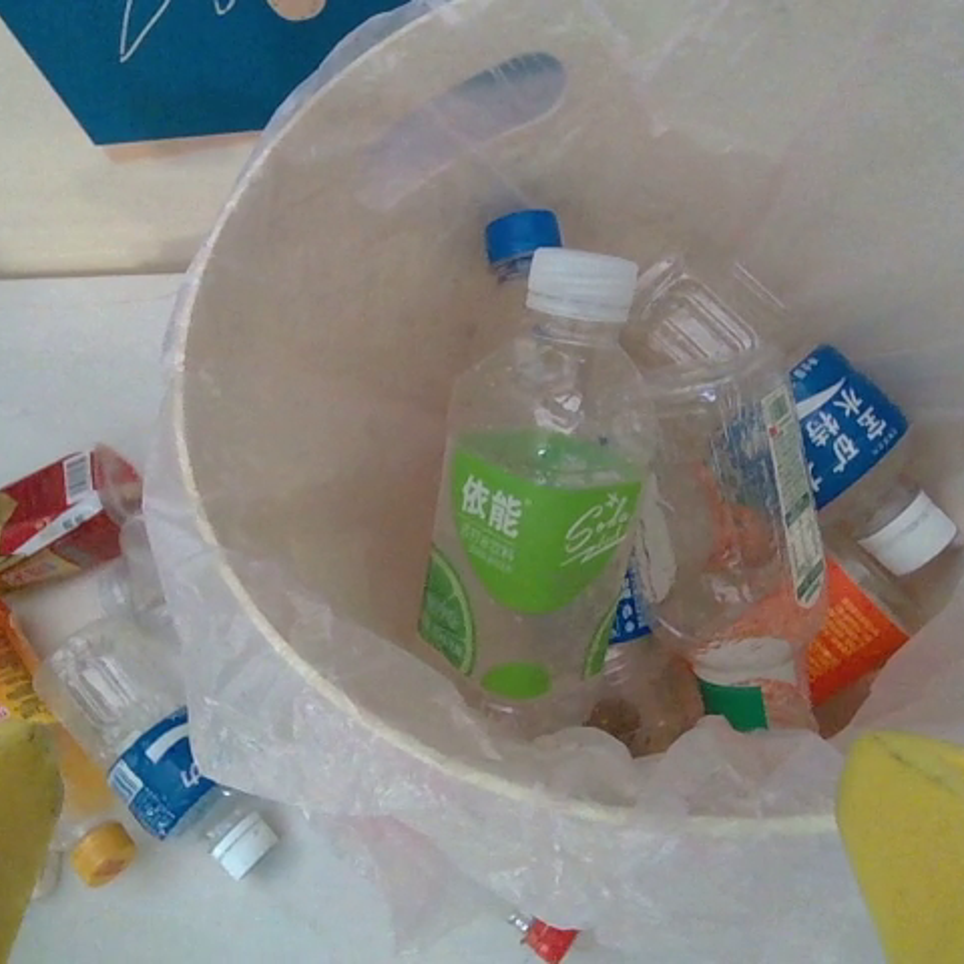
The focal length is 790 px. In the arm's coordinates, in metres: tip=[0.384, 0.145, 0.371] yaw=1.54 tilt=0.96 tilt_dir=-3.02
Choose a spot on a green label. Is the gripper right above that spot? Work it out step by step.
Green label: at (535, 541)
Spot straight below the gripper: (508, 808)
Gap right in the picture ≈ 0.002 m
Gap up in the picture ≈ 0.080 m
Picture right, in the arm's axes = (cos(yaw), sin(yaw)) = (cos(1.54), sin(1.54)) = (0.031, 1.000)
Picture up, in the arm's axes = (-sin(yaw), cos(yaw)) = (-1.000, 0.031)
Move = gap right * picture right + gap up * picture up = 0.002 * (0.031, 1.000) + 0.080 * (-1.000, 0.031) = (-0.080, 0.004) m
Target = tip + move = (0.384, 0.145) + (-0.080, 0.004) = (0.304, 0.149) m
Length of the move = sqrt((-0.080)^2 + 0.004^2) = 0.080 m
Lined up (within 0.02 m)? 0.080 >= 0.02, so no
